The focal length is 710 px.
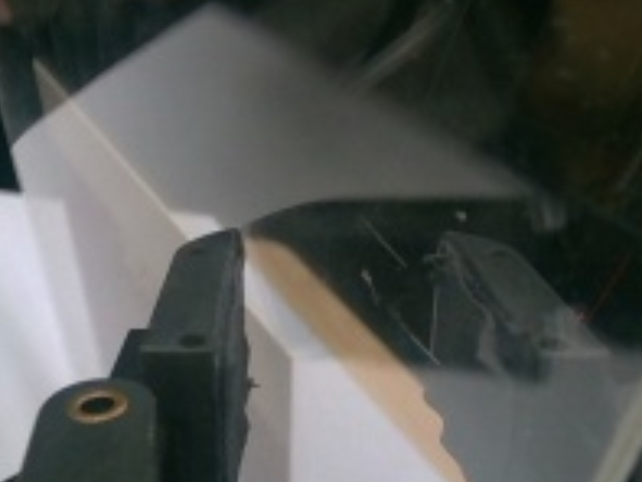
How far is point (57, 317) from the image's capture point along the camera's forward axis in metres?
0.464

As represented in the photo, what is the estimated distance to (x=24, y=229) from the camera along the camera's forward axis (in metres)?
0.541

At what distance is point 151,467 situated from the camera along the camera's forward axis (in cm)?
6.0

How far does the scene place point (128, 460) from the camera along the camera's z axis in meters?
0.061

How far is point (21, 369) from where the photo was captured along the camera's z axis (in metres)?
0.406
